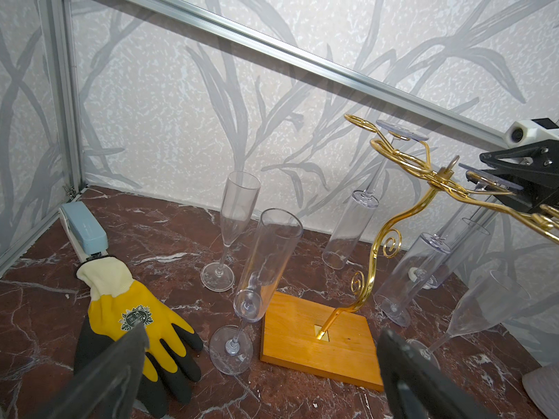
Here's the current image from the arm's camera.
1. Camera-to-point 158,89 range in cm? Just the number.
49.4
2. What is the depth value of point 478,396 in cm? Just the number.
47.4
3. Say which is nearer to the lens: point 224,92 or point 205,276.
point 205,276
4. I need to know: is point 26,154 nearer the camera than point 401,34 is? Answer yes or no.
Yes
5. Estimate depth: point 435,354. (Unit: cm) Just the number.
52.1
